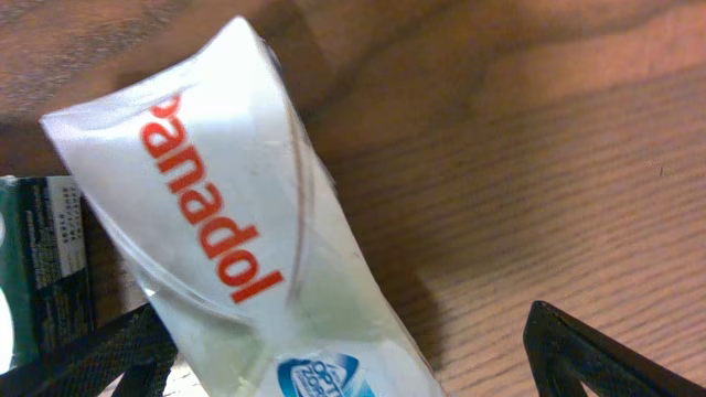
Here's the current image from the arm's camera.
Along the camera's viewing axis, the white box at 231,221 is 8cm out.
Measured in 3D, the distance from the spot at pixel 609,208 to the white box at 231,221 is 12cm.
The depth of the spot at pixel 87,330 is 10cm.
Between the spot at pixel 609,208 and the spot at pixel 544,317, the object deeper in the scene is the spot at pixel 609,208.
From the lens, the spot at pixel 386,184 is about 11cm away.
The depth of the spot at pixel 373,225 is 11cm.
The estimated depth of the spot at pixel 693,238 from the camera is 12cm.
